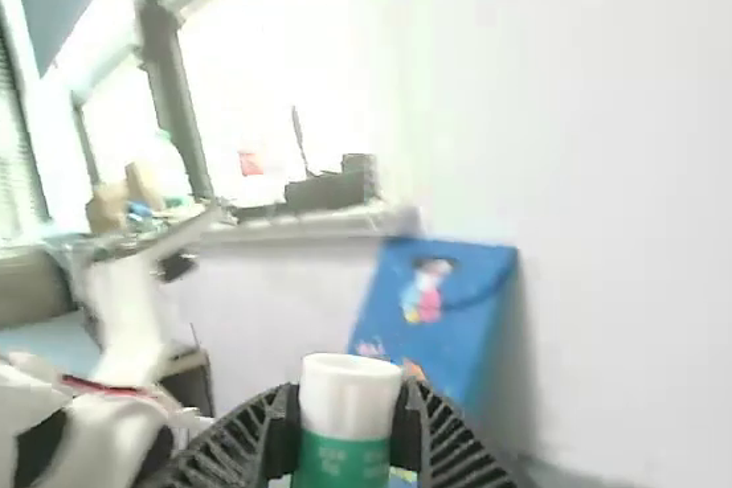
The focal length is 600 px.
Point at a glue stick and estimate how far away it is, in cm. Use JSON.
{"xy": [339, 480], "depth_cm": 11.3}
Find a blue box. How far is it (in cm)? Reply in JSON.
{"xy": [442, 328], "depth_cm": 60.6}
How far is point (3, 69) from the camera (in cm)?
203.7
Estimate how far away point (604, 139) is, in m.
0.495
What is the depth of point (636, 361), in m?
0.513
